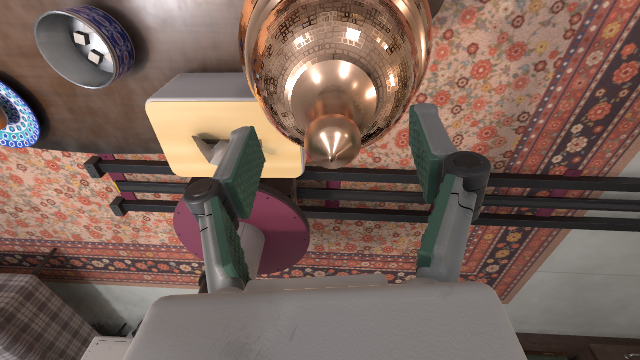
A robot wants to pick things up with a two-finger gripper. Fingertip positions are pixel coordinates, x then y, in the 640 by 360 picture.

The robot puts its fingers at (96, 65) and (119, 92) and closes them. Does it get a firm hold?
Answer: Yes

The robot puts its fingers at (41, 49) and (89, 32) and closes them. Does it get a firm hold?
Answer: Yes

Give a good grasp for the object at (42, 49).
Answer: [[109, 57], [140, 78]]

